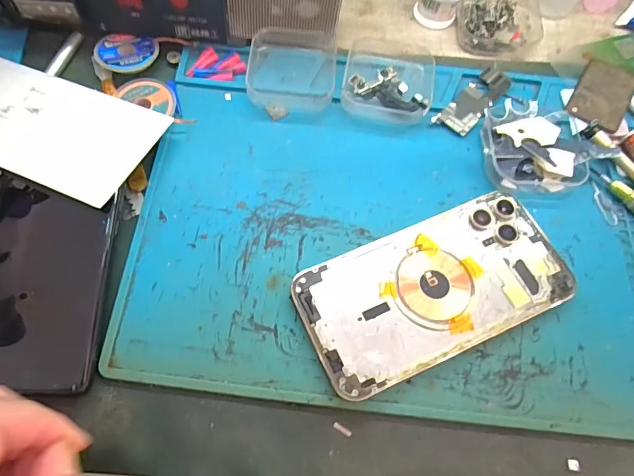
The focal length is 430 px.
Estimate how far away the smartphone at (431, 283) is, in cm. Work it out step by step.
Edges: (313, 346), (546, 235)
True size across the view ≈ 15.4 cm
Size in the image = √((546 - 313)² + (346 - 235)²) = 258 px
Distance from the camera = focal length · true size / size in the image = 430 · 15.4 / 258 = 25.7 cm
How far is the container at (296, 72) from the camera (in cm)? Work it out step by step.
Edges: (245, 73), (335, 72)
True size across the view ≈ 6.5 cm
Size in the image = √((335 - 245)² + (73 - 72)²) = 90 px
Distance from the camera = focal length · true size / size in the image = 430 · 6.5 / 90 = 31.1 cm
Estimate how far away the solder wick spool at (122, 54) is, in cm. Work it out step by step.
Edges: (93, 51), (157, 57)
True size across the view ≈ 4.7 cm
Size in the image = √((157 - 93)² + (57 - 51)²) = 64 px
Distance from the camera = focal length · true size / size in the image = 430 · 4.7 / 64 = 31.6 cm
